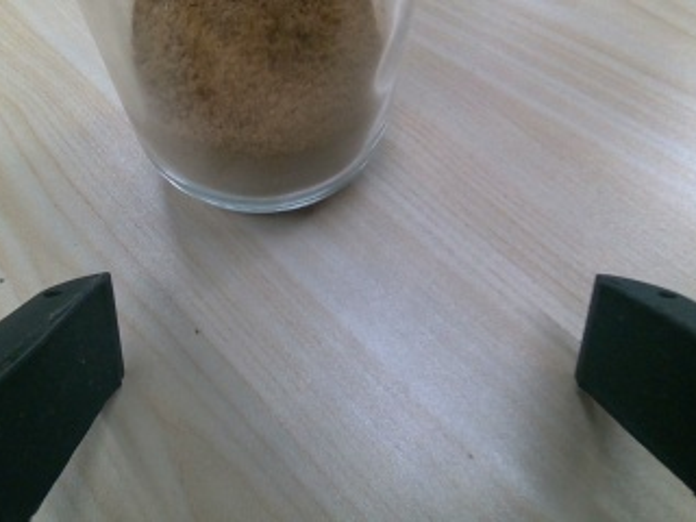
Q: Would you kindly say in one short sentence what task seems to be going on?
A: The open gripper seems to be approaching a clear container with something brown inside.
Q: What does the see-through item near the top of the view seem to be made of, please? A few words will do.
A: Clear glass
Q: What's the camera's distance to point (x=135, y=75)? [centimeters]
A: 9.8 cm
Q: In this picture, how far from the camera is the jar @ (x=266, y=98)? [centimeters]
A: 10.0 cm
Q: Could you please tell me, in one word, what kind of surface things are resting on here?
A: Table
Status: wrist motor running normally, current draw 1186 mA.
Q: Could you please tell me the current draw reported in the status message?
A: The reported current draw is 1186 mA.
